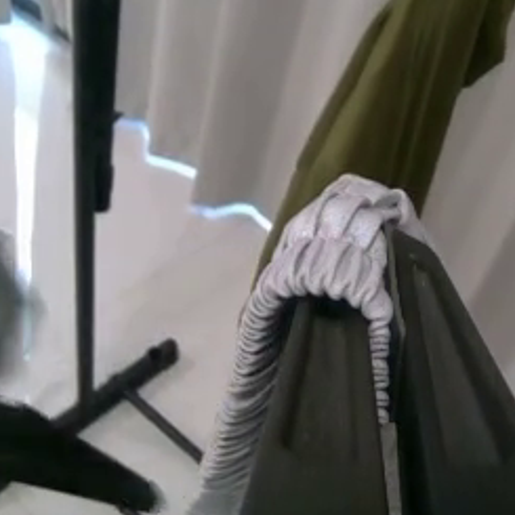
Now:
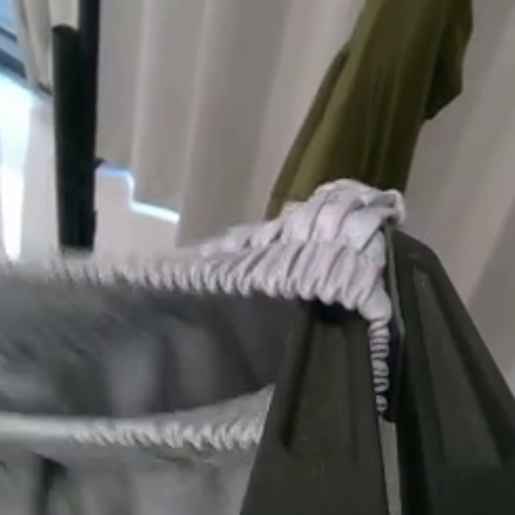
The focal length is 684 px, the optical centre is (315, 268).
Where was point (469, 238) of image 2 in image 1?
[488, 212]
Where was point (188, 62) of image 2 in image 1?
[209, 11]
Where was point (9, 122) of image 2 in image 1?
[24, 67]
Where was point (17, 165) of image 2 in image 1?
[32, 111]
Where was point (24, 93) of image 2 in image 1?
[39, 37]
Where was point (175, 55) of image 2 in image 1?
[196, 3]
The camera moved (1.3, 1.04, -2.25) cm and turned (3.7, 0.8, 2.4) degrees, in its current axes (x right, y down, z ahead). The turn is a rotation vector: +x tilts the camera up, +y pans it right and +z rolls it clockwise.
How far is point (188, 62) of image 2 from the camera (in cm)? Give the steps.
Same point in image 1: (209, 11)
Lens distortion: small
With the camera's turn undone = (209, 11) rotated by (-3.7, -0.8, -2.4) degrees = (192, 64)
Disparity in x = 192 - 188 = 4 px, too small to triangulate
Depth ≈ 140.3 cm
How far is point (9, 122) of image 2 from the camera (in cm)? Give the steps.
Same point in image 1: (24, 67)
Lens distortion: small
With the camera's turn undone = (24, 67) rotated by (-3.7, -0.8, -2.4) degrees = (10, 125)
Disparity in y = 125 - 122 = 3 px, too small to triangulate
Depth ≈ 180.1 cm
